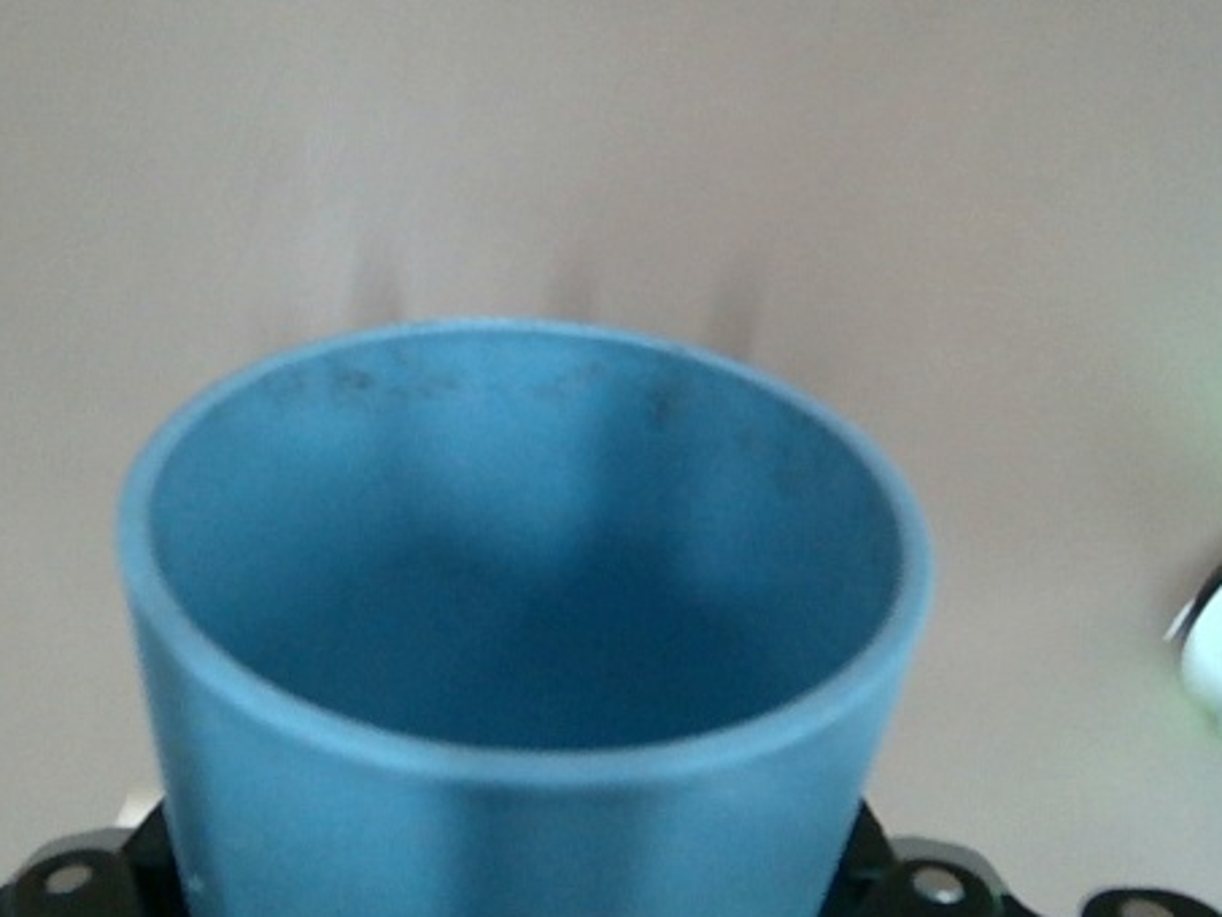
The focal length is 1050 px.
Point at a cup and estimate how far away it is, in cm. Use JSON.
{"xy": [530, 613], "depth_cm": 16.5}
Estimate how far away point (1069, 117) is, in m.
0.425
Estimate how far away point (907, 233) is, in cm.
45.1
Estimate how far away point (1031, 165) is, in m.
0.437
